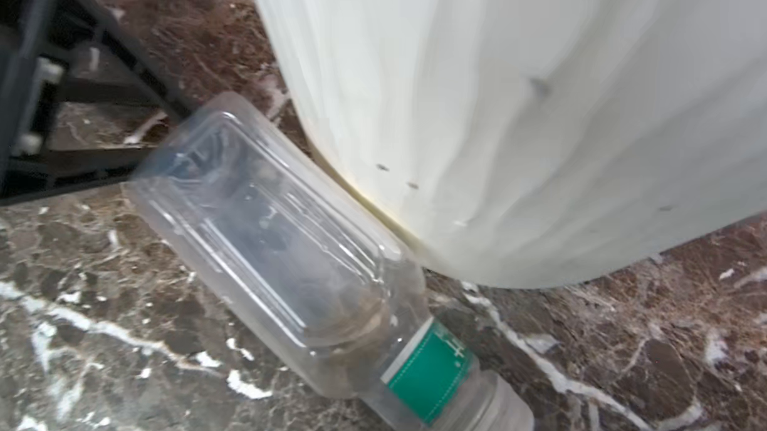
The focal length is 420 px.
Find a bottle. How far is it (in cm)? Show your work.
Position in the image: (317, 274)
Endpoints: (284, 362), (402, 241)
Span in the image = √((402 − 284)² + (362 − 241)²) = 169 px
Physical span ≈ 5.7 cm
Distance from the camera = focal length × physical span ÷ span in the image = 420 × 5.7 ÷ 169 = 14.2 cm
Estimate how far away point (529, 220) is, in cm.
11.4
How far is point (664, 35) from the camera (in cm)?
5.3
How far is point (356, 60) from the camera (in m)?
0.089
